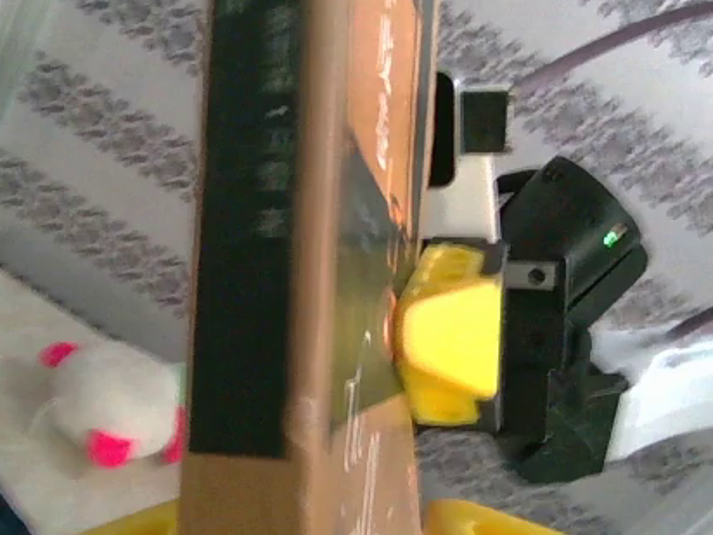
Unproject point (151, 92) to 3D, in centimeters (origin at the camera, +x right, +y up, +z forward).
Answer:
(-24.1, 20.5, 78.9)

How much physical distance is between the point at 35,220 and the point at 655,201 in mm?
722

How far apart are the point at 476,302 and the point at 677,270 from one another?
61.2 centimetres

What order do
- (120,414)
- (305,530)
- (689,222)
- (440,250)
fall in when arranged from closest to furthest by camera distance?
1. (305,530)
2. (440,250)
3. (120,414)
4. (689,222)

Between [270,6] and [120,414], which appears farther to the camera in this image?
[120,414]

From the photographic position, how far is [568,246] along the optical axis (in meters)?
0.307

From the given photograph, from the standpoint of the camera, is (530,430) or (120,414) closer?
(530,430)

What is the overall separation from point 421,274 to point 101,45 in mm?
719

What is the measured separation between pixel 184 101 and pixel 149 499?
17.56 inches

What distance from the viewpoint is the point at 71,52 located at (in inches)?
31.23

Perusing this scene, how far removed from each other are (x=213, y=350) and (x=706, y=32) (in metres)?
0.736

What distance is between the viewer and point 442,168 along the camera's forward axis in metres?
0.247

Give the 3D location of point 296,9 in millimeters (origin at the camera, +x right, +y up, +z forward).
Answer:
(-6, 25, 66)

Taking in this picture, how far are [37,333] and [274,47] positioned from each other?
2.409 feet

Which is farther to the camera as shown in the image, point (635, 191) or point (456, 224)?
point (635, 191)

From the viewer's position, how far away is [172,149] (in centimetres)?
79.9

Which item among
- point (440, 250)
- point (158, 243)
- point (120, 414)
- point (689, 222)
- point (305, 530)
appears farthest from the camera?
point (158, 243)

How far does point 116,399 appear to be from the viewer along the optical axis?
1.872ft

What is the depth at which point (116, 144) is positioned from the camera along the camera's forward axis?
0.807 metres

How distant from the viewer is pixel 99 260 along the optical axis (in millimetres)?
838

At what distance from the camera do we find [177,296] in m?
0.833

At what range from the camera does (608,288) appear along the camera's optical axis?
334 mm

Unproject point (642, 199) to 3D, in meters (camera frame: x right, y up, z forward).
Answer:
(0.291, 0.068, 0.711)
